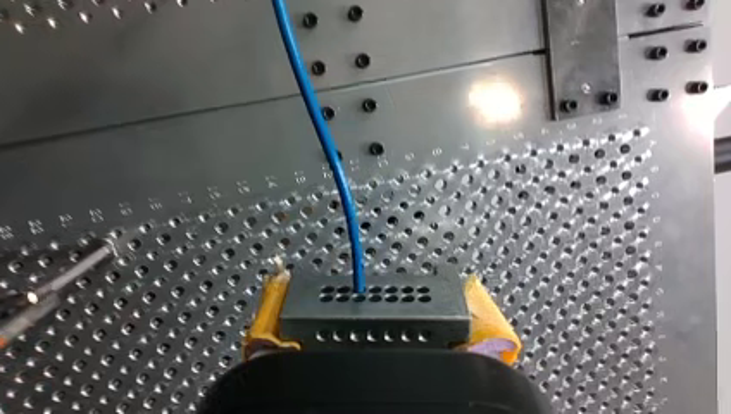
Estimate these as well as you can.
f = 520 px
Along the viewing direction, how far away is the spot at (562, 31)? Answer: approx. 36.1 cm
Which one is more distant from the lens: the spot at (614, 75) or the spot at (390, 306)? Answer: the spot at (614, 75)
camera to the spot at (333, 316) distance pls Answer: approx. 11.9 cm
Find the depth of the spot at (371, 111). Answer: approx. 35.8 cm
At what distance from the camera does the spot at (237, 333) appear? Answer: approx. 38.4 cm
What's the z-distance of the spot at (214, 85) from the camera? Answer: approx. 34.6 cm
